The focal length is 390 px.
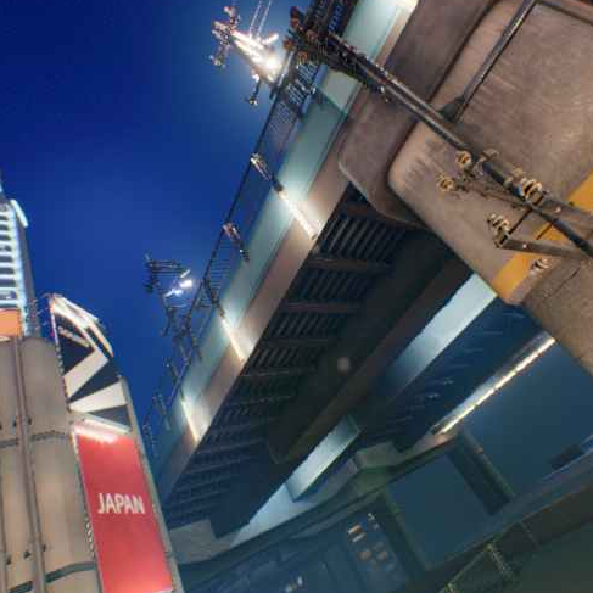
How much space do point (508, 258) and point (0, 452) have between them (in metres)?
10.6

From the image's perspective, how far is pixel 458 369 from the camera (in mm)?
27892

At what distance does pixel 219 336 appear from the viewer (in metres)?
14.0

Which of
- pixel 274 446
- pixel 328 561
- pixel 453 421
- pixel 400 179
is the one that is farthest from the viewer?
pixel 328 561

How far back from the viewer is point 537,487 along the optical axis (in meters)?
28.8

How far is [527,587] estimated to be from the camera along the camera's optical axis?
413 inches

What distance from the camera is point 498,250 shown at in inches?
215

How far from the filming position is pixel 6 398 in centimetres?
991

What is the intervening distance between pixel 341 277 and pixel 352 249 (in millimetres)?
1173

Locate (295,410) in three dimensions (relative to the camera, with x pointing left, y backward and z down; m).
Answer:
(-0.04, -16.36, 4.80)

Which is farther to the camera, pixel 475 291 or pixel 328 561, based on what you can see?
pixel 328 561

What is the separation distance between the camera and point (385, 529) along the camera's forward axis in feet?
152

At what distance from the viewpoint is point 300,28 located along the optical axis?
513 cm

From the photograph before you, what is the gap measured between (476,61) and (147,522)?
12.8m

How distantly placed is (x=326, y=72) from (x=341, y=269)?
196 inches

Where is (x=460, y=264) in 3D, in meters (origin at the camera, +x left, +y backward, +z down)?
(-4.95, -11.24, -0.95)

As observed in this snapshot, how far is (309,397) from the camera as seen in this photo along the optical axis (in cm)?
1558

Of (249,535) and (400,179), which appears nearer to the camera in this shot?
(400,179)

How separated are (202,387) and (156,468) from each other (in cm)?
717

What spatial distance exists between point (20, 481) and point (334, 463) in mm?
17746

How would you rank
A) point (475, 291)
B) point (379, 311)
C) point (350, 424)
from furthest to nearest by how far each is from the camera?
point (350, 424) > point (475, 291) > point (379, 311)

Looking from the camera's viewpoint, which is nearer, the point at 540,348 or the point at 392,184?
the point at 392,184

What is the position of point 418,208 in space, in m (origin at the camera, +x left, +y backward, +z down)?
(-2.15, -6.64, -1.53)
